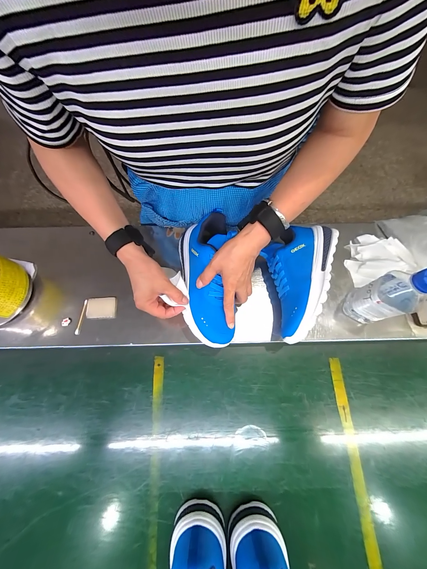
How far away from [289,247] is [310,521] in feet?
1.486

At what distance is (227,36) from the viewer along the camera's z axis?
0.494ft

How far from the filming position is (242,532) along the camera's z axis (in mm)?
300

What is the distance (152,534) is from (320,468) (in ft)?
0.954

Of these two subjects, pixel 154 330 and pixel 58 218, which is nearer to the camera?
pixel 154 330

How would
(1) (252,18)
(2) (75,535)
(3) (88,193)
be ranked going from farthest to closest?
(2) (75,535) > (3) (88,193) > (1) (252,18)

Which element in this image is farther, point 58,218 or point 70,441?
point 58,218

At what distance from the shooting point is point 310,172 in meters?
0.280

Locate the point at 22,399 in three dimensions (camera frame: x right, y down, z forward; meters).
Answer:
(-0.354, 0.214, 0.395)

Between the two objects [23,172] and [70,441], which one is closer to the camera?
[70,441]

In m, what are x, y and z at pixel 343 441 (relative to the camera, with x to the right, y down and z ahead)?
(0.229, 0.277, 0.376)

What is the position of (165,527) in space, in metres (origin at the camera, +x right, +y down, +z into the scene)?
(-0.076, 0.384, 0.337)

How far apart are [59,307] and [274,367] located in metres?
0.454

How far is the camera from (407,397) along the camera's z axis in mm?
398

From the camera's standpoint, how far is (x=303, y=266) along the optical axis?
376 millimetres

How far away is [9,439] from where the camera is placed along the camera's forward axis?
37.0 cm

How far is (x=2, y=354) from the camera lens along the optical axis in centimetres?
41.9

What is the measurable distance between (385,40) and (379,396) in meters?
0.493

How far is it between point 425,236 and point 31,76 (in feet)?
2.091

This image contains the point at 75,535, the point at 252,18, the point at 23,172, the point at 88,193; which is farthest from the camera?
the point at 23,172

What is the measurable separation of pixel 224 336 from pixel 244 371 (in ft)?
0.344

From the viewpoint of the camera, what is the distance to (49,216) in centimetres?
133.5

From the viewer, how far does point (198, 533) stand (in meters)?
0.283
